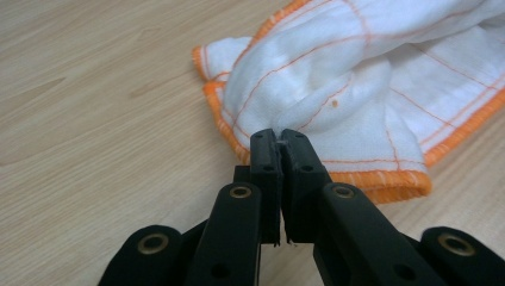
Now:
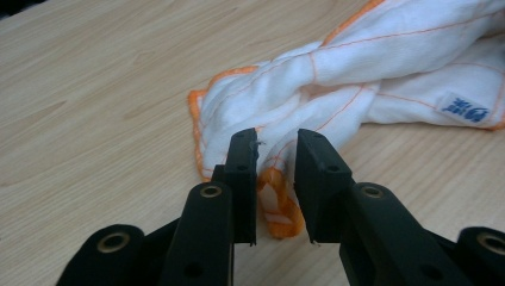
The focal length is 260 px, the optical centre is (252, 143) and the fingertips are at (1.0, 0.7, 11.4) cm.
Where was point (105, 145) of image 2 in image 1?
[109, 125]
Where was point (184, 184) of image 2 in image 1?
[196, 166]
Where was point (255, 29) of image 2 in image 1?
[267, 7]
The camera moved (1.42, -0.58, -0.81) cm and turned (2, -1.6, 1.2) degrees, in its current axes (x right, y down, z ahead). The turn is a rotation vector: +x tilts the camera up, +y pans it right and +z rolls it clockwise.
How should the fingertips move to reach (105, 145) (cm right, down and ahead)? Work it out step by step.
Match in image 1: (109, 125)
Lens distortion: small, but the shift is too small to rely on once the turn is undone
Estimated depth: about 18.4 cm
Right of the camera = (x - centre x) * depth / focal length = (105 - 252) * 18.4 / 260 = -10.4 cm
Down from the camera = (y - centre y) * depth / focal length = (145 - 143) * 18.4 / 260 = 0.1 cm
Offset = (right, down, depth) - fingertips = (-10.4, 0.1, 18.4) - (1.0, 0.7, 11.4) = (-11.4, -0.6, 7.0) cm
Between the fingers? no
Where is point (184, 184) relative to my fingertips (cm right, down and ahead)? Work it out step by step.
Match in image 1: (196, 166)
Lens distortion: small
Without the rotation = (196, 166) rotated by (-2, 1.6, -1.2) degrees = (204, 176)
Shift in x = 204 - 184 = 20 px
Pixels from centre = 204 - 252 = -48 px
Depth = (focal length * move right - pixels from centre * move ahead) / shift = (260 * 1.42 - (-48) * (-0.81)) / 20 = (369.2 - 38.88) / 20 = 330.32 / 20 = 16.5 cm
Right of the camera = (x - centre x) * depth / focal length = (184 - 252) * 16.5 / 260 = -4.3 cm
Down from the camera = (y - centre y) * depth / focal length = (184 - 143) * 16.5 / 260 = 2.6 cm
Offset = (right, down, depth) - fingertips = (-4.3, 2.6, 16.5) - (1.0, 0.7, 11.4) = (-5.3, 1.9, 5.1) cm
Between the fingers? no
